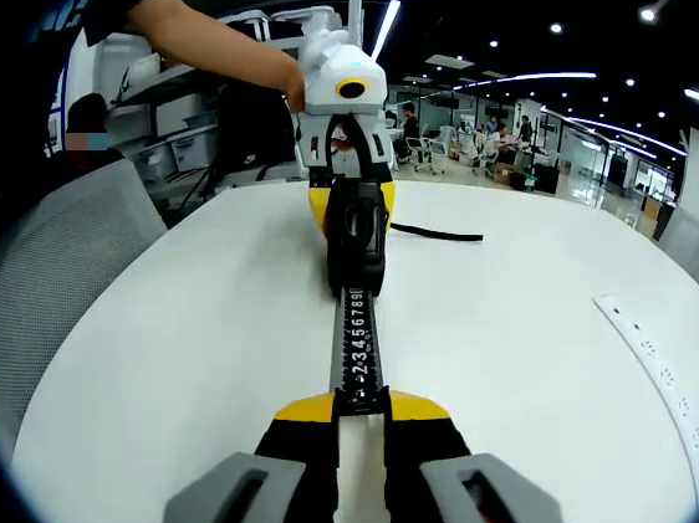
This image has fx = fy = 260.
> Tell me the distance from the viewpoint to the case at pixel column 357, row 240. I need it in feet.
0.6ft
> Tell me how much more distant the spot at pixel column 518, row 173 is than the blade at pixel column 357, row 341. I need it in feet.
11.4ft
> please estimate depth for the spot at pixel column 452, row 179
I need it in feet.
12.7ft
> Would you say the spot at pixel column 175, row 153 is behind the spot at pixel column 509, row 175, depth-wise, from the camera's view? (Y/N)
N
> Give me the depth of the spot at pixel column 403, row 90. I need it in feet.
16.4ft
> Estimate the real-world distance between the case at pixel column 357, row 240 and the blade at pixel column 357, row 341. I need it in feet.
0.2ft
